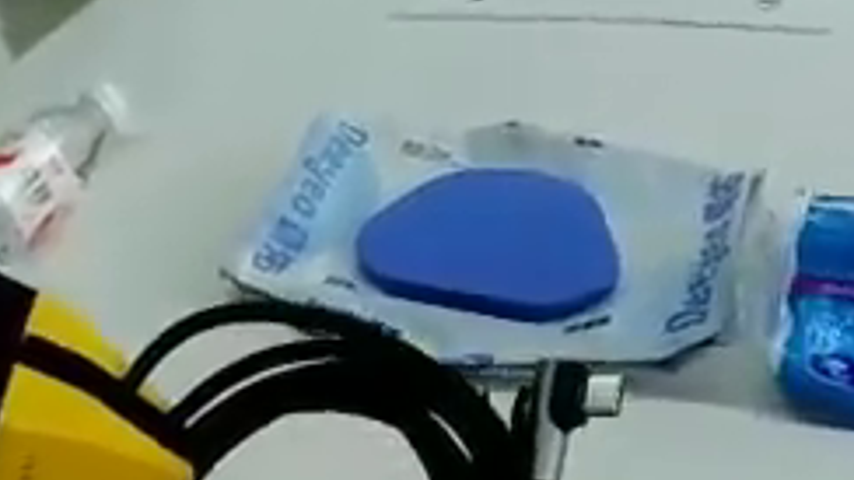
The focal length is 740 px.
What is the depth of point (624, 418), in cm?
23.4
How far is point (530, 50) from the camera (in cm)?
43.2
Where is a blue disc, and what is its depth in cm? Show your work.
Position in the image: (502, 243)
Opposite edges: (358, 245), (614, 245)
Span in the image = 614 - 358 = 256 px
Real span ~ 10.7 cm
Depth = focal length * real span / span in the image = 740 * 10.7 / 256 = 30.9 cm
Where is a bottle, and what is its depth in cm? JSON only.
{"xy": [22, 190], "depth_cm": 36.8}
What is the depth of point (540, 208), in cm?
30.5
